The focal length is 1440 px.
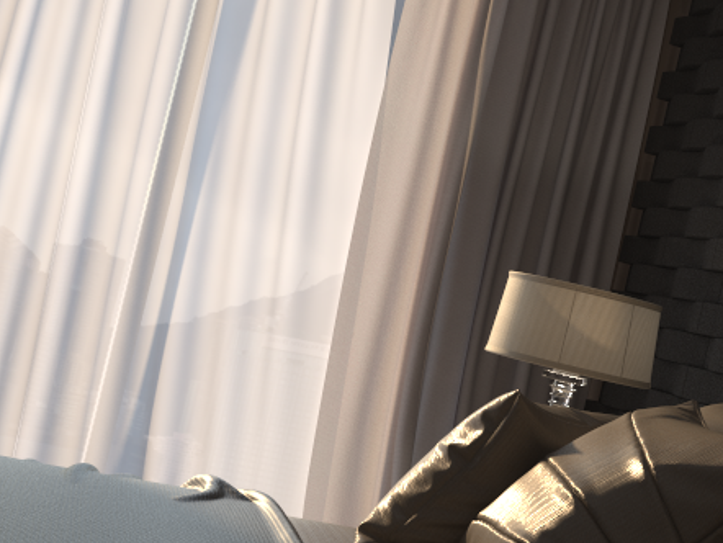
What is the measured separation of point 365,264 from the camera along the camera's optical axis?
4871mm

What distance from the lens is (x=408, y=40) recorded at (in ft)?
16.0

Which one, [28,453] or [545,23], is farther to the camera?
[545,23]

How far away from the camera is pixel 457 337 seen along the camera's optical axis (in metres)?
4.92

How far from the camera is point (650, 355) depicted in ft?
12.5

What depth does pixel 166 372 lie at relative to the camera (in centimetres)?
474

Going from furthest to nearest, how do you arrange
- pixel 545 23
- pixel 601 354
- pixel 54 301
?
1. pixel 545 23
2. pixel 54 301
3. pixel 601 354

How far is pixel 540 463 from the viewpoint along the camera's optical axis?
2432mm

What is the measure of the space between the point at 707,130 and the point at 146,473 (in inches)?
83.8

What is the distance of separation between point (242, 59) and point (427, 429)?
1378mm

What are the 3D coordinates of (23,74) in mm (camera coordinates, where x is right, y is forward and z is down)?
(-1016, 4485, -598)

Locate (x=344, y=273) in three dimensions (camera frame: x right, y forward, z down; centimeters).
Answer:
(-5, 486, 1)

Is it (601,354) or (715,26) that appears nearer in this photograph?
(601,354)

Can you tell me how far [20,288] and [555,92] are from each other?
1923mm

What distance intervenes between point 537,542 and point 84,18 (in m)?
2.82

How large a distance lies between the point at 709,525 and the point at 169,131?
2874 millimetres

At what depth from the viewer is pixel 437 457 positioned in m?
2.68

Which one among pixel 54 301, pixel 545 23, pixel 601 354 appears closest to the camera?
pixel 601 354

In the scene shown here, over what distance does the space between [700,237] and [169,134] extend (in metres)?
1.71

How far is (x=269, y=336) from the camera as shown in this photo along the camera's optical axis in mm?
4810

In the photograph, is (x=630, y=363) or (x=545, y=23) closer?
(x=630, y=363)

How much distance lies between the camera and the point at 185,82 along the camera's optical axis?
182 inches

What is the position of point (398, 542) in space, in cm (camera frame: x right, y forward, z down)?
(7, 268, 50)
